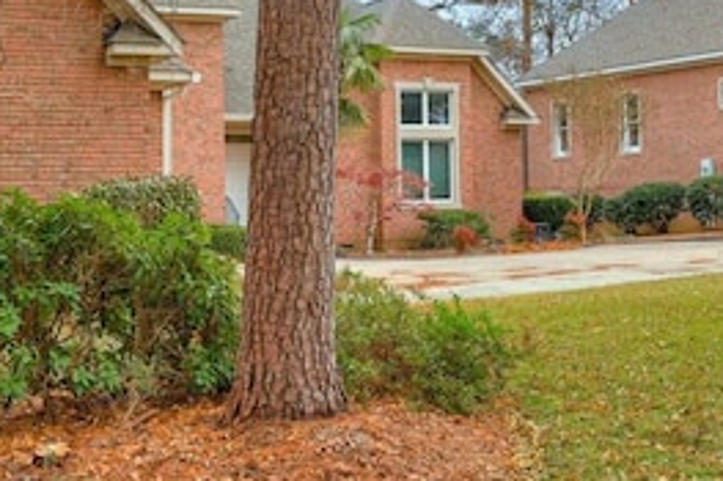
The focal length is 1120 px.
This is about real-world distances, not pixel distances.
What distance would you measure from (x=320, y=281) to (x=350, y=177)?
15.5 meters

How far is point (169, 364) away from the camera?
6125 mm

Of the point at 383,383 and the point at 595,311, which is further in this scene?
the point at 595,311

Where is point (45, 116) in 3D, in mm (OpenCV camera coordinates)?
(-3701, -1443, 12773)

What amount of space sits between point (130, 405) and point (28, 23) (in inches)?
318

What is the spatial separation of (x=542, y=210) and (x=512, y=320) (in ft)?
46.9

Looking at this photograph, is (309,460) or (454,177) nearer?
(309,460)

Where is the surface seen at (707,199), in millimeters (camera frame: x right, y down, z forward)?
(6876, -875, 23519)

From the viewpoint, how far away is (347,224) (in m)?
21.6

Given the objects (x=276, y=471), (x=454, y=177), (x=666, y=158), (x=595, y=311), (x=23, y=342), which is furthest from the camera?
(x=666, y=158)

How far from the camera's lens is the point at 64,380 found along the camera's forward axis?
5794mm

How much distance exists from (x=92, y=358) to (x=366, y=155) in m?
16.5

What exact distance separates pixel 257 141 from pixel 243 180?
15.2 meters

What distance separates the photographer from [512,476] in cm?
524

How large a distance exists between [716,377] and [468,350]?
1985mm

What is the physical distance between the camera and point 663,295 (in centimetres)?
1163

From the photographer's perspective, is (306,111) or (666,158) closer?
(306,111)

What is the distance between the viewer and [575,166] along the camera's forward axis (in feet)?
93.9

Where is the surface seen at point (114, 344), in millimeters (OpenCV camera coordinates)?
(-1330, 561, 5973)

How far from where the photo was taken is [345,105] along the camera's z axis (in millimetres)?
20838

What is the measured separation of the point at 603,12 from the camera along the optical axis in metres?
35.5

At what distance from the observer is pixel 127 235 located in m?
5.87

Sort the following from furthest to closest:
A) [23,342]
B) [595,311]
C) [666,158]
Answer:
[666,158] → [595,311] → [23,342]
